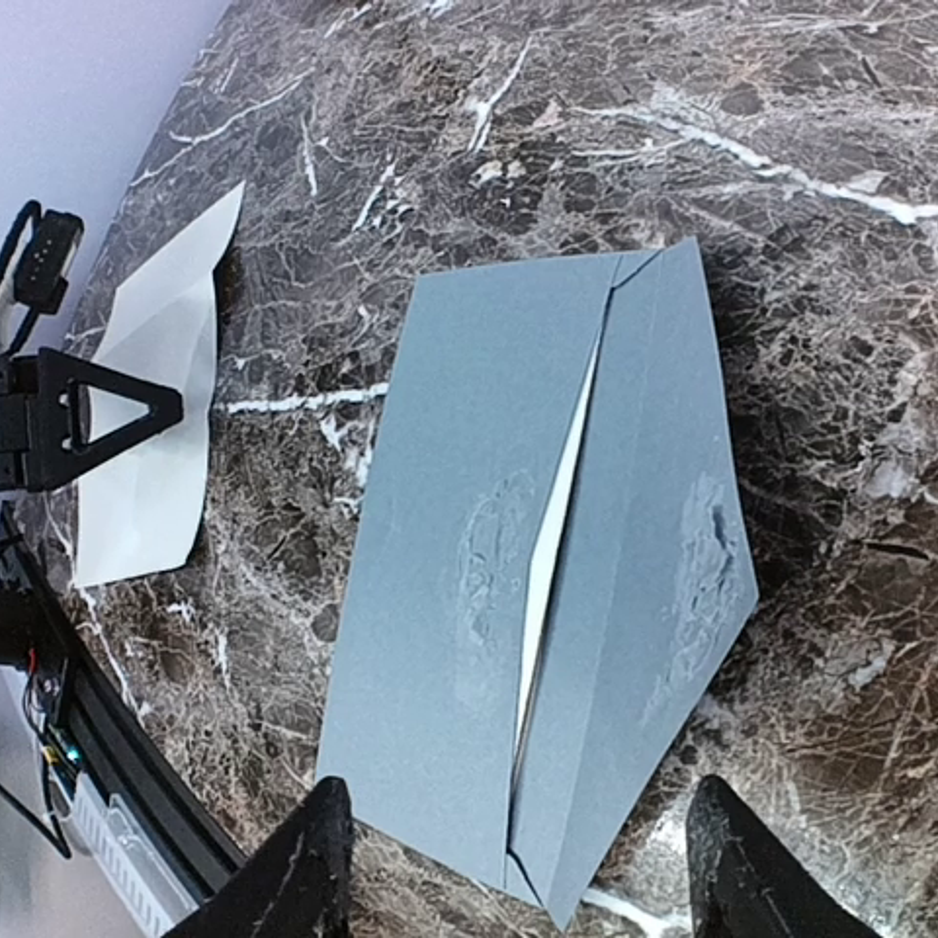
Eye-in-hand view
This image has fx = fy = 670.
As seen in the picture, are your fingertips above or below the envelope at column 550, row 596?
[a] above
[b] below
[b]
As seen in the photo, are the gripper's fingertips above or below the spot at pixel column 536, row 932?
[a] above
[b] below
[a]
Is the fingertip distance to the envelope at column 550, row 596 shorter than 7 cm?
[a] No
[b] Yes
[a]
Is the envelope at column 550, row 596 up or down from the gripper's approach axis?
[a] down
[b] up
[a]
